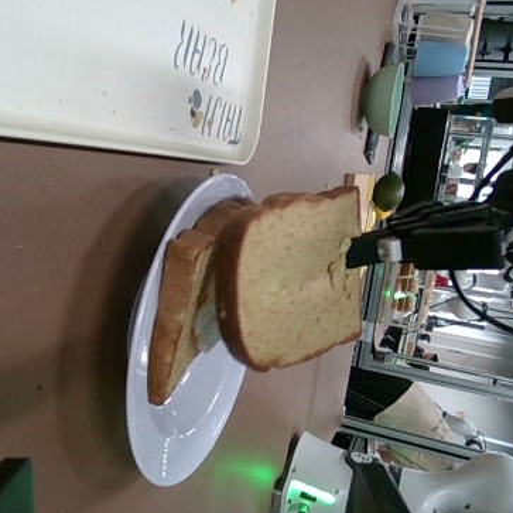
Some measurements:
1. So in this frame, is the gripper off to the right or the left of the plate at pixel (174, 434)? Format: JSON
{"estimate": "right"}
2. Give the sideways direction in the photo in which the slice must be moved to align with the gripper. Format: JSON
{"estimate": "left"}
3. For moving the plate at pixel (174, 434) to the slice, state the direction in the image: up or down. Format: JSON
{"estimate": "up"}
